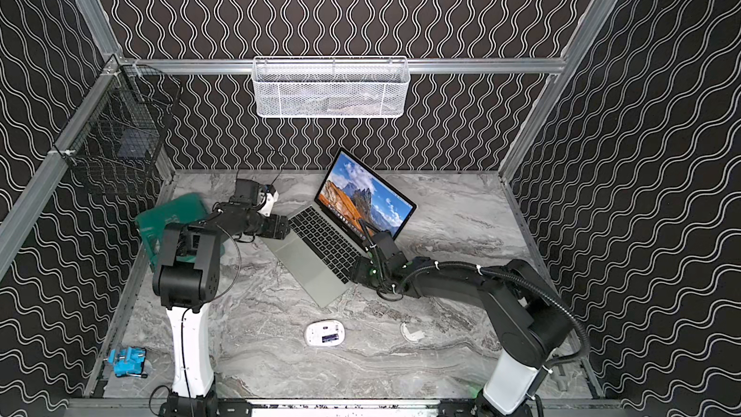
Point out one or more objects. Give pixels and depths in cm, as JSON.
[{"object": "white wire mesh basket", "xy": [296, 87], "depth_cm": 104.0}, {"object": "black wire basket", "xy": [125, 131], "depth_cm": 100.4}]
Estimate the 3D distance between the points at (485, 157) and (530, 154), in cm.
13.4
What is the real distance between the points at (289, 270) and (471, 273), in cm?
53.3
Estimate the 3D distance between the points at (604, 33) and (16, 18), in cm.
124.6
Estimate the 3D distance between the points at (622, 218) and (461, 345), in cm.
45.2
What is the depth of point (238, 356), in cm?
85.2
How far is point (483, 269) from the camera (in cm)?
55.1
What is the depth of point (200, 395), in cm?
64.4
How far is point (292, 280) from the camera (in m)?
0.98
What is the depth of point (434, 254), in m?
1.03
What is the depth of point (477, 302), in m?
0.55
